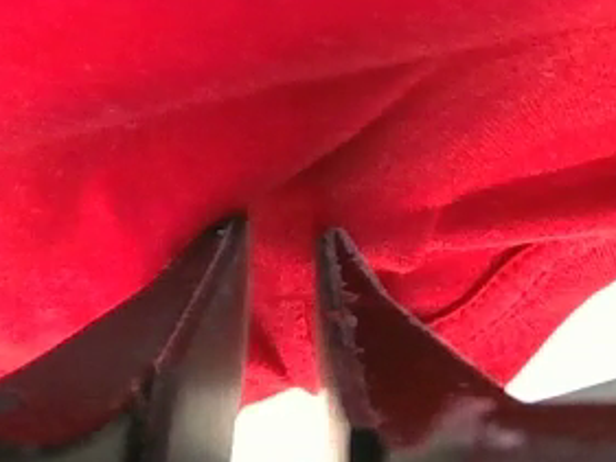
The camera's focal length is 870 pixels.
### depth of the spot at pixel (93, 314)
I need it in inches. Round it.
6 inches.

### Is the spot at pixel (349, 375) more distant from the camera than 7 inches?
No.

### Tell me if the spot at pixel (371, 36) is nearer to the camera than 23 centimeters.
Yes.

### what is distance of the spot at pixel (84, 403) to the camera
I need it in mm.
75 millimeters.

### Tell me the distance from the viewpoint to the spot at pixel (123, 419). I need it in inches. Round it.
3 inches.

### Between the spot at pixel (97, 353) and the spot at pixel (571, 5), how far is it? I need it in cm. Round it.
8 centimeters.

